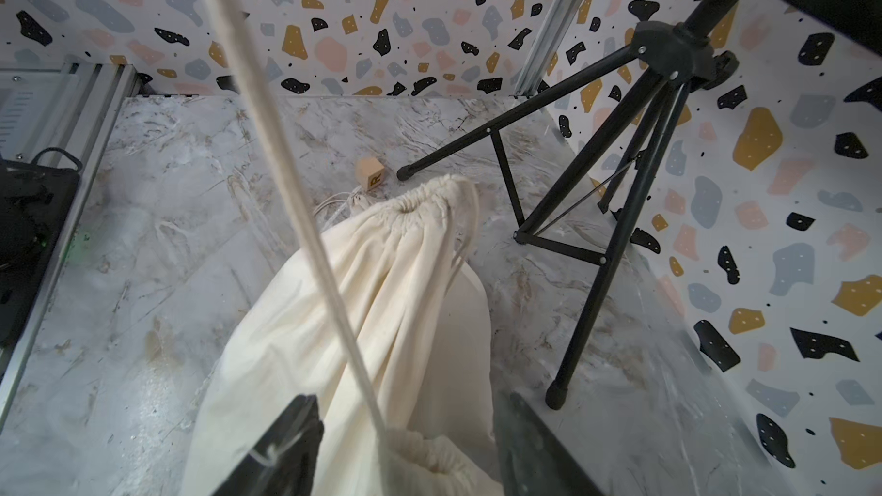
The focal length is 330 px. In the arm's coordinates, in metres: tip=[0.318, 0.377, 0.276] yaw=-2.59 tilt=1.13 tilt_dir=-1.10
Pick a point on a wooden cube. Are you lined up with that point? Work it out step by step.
Wooden cube: at (370, 169)
Going straight down, the gripper lands at: (390, 435)
Gap right in the picture ≈ -0.023 m
Gap up in the picture ≈ 0.310 m
Picture right, in the arm's axes = (cos(yaw), sin(yaw)) = (cos(-2.59), sin(-2.59)) = (-0.852, -0.524)
Picture up, in the arm's axes = (-sin(yaw), cos(yaw)) = (0.524, -0.852)
Move = gap right × picture right + gap up × picture up = -0.023 × (-0.852, -0.524) + 0.310 × (0.524, -0.852) = (0.182, -0.252) m
Goal = tip + move = (0.318, 0.377) + (0.182, -0.252) = (0.500, 0.125) m
Distance to move = √(0.182² + (-0.252)²) = 0.311 m
Lined up (within 0.02 m)? 0.311 ≥ 0.02, so no
